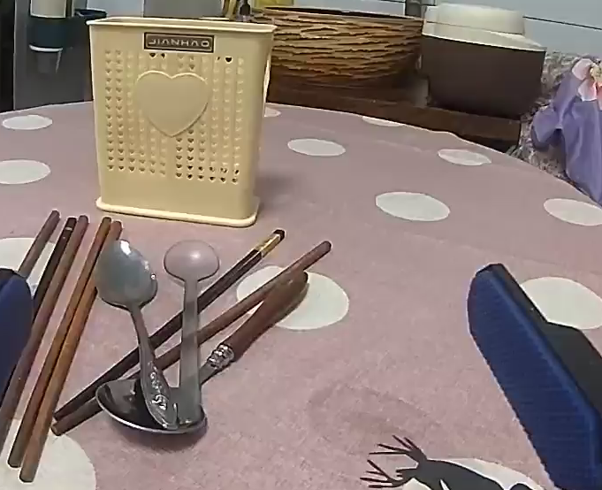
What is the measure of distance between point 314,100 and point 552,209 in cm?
56.0

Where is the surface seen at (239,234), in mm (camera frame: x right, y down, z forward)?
(-47, -8, 419)

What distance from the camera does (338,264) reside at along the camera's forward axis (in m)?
0.387

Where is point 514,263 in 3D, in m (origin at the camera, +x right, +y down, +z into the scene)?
(0.165, 0.020, 0.402)

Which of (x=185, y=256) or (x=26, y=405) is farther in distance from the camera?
(x=185, y=256)

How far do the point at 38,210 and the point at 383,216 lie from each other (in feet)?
0.960

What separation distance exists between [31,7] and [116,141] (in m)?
0.715

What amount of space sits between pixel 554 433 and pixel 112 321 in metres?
0.262

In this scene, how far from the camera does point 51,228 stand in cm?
38.1

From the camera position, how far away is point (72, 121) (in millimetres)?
656

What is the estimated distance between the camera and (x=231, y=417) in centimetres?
24.3

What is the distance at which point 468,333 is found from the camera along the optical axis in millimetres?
318

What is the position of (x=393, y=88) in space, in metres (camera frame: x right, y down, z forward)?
(0.190, -0.308, 1.052)

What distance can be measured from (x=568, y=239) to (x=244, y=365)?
1.056 ft

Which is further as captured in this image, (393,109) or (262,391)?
(393,109)

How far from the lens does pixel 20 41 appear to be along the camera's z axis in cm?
91.2

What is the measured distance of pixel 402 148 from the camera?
26.37 inches

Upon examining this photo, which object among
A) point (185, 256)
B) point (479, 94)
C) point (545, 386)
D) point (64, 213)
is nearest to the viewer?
point (545, 386)

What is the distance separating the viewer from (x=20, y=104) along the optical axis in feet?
3.203

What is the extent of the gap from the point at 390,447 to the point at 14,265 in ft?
0.845

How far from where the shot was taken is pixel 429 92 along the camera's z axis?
964 millimetres

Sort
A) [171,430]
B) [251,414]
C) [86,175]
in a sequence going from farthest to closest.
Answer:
[86,175], [251,414], [171,430]

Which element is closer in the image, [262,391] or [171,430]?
[171,430]
